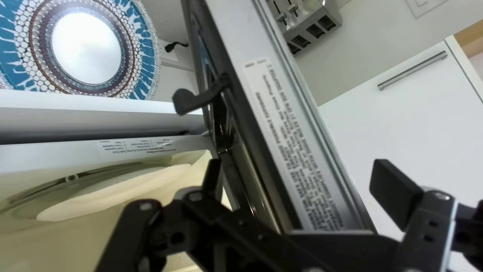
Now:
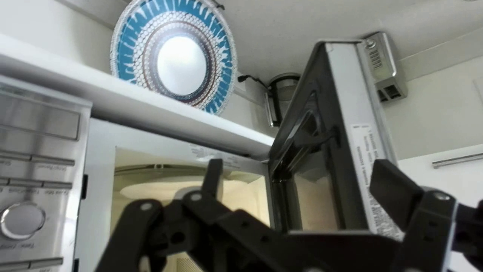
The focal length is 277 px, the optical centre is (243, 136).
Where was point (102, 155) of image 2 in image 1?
out of view
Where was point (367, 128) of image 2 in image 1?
[265, 63]
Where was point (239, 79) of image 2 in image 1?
[167, 49]
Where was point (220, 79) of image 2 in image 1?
[141, 54]
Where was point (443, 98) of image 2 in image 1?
[376, 18]
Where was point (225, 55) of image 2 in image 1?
[138, 24]
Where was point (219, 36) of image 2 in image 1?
[123, 3]
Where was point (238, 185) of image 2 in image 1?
[181, 169]
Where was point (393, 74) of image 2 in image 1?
[323, 4]
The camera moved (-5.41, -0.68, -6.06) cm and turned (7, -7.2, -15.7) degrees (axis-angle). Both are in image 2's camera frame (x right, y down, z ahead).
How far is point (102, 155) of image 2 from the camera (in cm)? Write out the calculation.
Same point in image 1: out of view, so can't triangulate
Depth ≈ 31.2 cm
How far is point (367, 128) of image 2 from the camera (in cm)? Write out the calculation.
Same point in image 1: (265, 63)
Lens distortion: small
With the camera's turn undone = (265, 63) rotated by (-7, 7.2, 15.7) degrees = (314, 110)
Disparity in x = 314 - 367 = -53 px
Pixels from centre = 314 - 243 = 71 px
Depth = (focal length × move right - pixels from centre × move ahead) / disparity = (277 × (-5.41) - 71 × (-6.06)) / (-53) = (-1498.57 - (-430.26)) / (-53) = -1068.31 / (-53) = 20.2 cm
